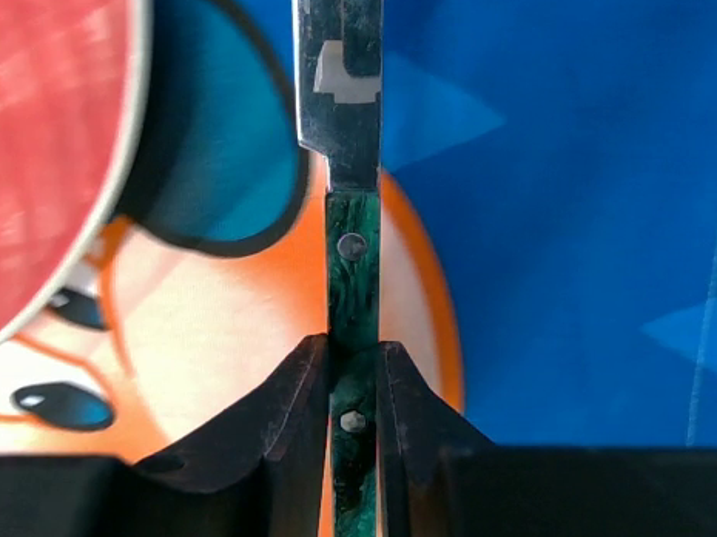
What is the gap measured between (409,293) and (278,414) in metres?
0.084

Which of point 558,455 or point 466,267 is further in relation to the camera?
point 466,267

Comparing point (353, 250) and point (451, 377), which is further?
point (451, 377)

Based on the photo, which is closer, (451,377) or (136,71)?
(136,71)

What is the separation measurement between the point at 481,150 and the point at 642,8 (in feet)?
0.168

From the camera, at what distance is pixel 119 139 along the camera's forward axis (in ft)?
0.479

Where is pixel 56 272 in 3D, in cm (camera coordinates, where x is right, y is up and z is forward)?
(-7.8, -0.1, 15.6)

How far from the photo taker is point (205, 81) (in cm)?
16.3

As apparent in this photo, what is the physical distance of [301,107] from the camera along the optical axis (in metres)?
0.123

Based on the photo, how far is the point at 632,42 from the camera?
149 mm

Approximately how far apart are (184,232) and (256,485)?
0.403ft

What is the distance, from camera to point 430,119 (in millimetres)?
159

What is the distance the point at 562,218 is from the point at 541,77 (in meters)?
0.037

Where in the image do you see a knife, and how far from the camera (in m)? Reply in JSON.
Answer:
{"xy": [339, 42], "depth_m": 0.117}

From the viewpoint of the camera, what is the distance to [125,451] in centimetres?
19.7

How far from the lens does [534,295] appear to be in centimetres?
16.8

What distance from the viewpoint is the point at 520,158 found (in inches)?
6.27

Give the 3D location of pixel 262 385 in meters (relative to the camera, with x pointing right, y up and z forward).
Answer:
(-0.017, -0.021, 0.108)
